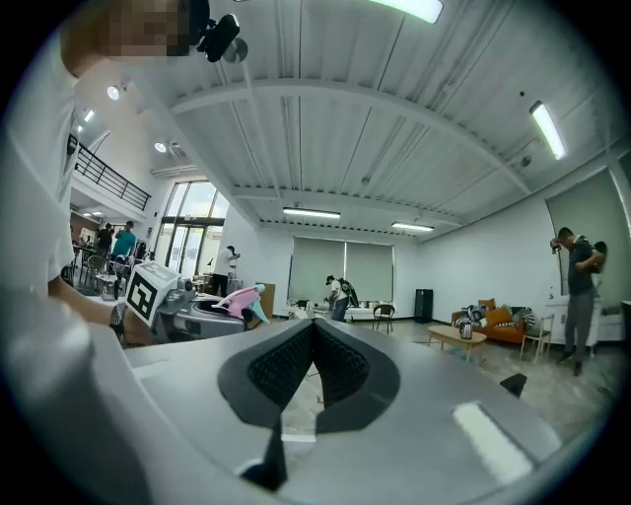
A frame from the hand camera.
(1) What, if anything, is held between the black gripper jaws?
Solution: The gripper isn't holding anything.
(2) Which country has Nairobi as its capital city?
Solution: Kenya
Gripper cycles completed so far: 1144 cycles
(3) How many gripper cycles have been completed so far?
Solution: 1144 cycles
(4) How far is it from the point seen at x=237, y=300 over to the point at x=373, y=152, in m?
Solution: about 2.3 m
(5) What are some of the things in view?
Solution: Gripper jaws, people, an orange sofa, a low table, chairs, window blinds, ceiling lights
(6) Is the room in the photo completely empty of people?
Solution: No, several people are standing around the room.
